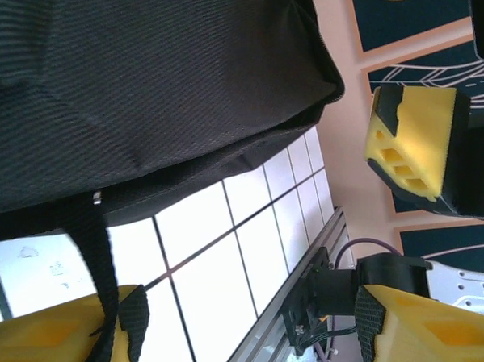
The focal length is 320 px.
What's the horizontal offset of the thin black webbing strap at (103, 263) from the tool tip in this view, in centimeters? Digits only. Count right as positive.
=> -3.2
